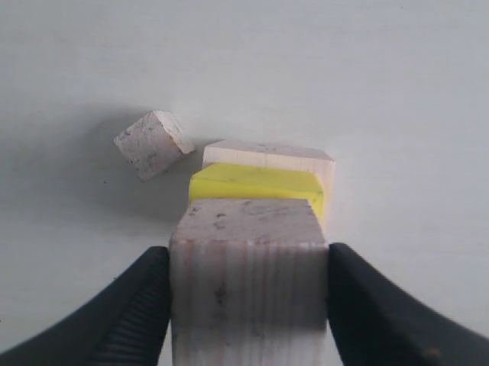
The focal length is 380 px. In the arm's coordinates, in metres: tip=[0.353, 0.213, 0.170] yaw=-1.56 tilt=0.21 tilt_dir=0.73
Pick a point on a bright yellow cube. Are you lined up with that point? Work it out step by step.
Bright yellow cube: at (221, 181)
Where the gripper would land: (248, 274)
Gap right in the picture ≈ -0.018 m
Gap up in the picture ≈ 0.017 m
Picture right, in the arm's axes = (cos(yaw), sin(yaw)) = (cos(-1.56), sin(-1.56)) = (0.011, -1.000)
Picture up, in the arm's axes = (-sin(yaw), cos(yaw)) = (1.000, 0.011)
Move = gap right × picture right + gap up × picture up = -0.018 × (0.011, -1.000) + 0.017 × (1.000, 0.011) = (0.017, 0.018) m
Target = tip + move = (0.353, 0.213) + (0.017, 0.018) = (0.370, 0.231) m
Distance to move = √(0.017² + 0.018²) = 0.025 m
Lined up (within 0.02 m)? 0.025 ≥ 0.02, so no
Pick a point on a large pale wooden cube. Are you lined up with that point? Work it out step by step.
Large pale wooden cube: at (248, 258)
Where the gripper would land: (248, 274)
Gap right in the picture ≈ 0.001 m
Gap up in the picture ≈ 0.011 m
Picture right, in the arm's axes = (cos(yaw), sin(yaw)) = (cos(-1.56), sin(-1.56)) = (0.011, -1.000)
Picture up, in the arm's axes = (-sin(yaw), cos(yaw)) = (1.000, 0.011)
Move = gap right × picture right + gap up × picture up = 0.001 × (0.011, -1.000) + 0.011 × (1.000, 0.011) = (0.011, -0.001) m
Target = tip + move = (0.353, 0.213) + (0.011, -0.001) = (0.364, 0.212) m
Distance to move = √(0.011² + (-0.001)²) = 0.011 m
Lined up (within 0.02 m)? 0.011 < 0.02, so yes
